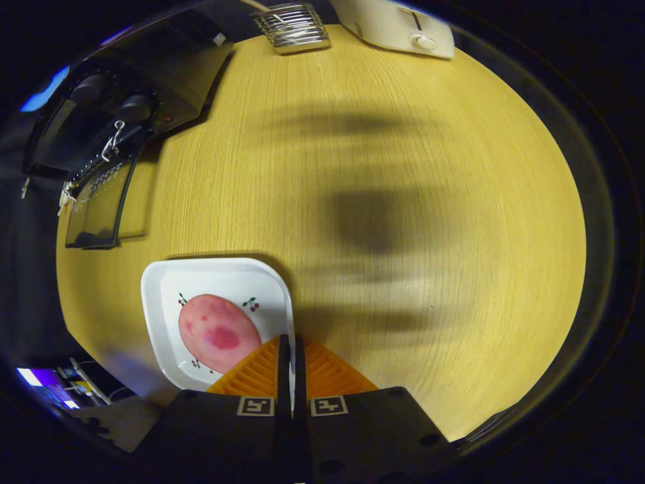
<question>How far from the camera would you say the wooden table located at (396, 235) is, in cm? Tell me briefly.</question>
<answer>Somewhere near 14.0 centimetres.</answer>
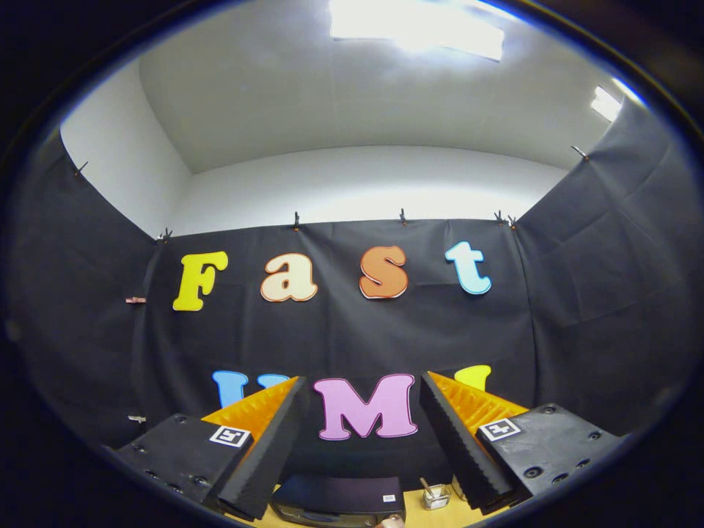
<question>How far from the camera would you say point (256, 143) is, in cm? Tell me briefly.</question>
<answer>Somewhere near 189.8 centimetres.</answer>
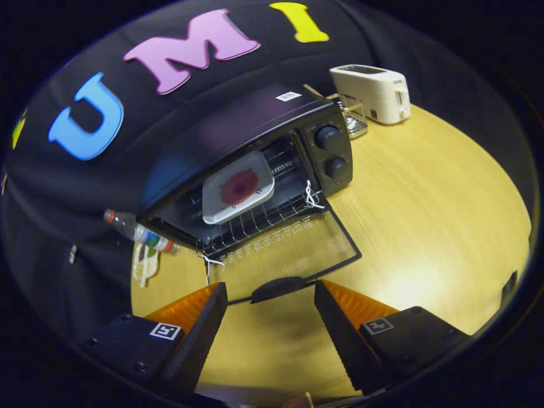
<question>How far from the camera would you say point (335, 134) is, in cm? Tell me briefly.</question>
<answer>Somewhere near 19.4 centimetres.</answer>
